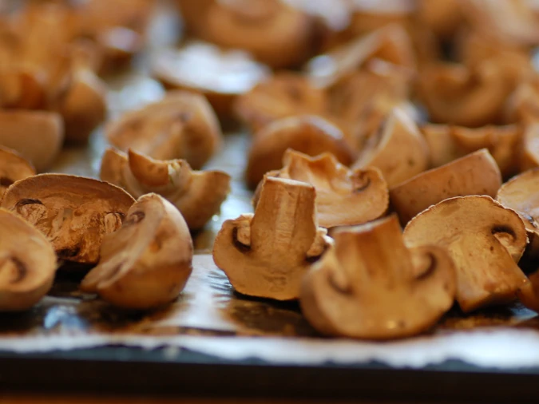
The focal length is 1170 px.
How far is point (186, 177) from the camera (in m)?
0.36
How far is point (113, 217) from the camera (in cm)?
32.7
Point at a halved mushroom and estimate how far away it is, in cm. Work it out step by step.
Position in the image: (378, 284)
Endpoints: (302, 292), (455, 278)
Apparent size = √((455 − 302)² + (292 − 278)²) = 154 px
Real size ≈ 3.9 cm
Depth = focal length × real size / apparent size = 1170 × 3.9 / 154 = 29.6 cm
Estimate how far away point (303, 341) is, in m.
0.30
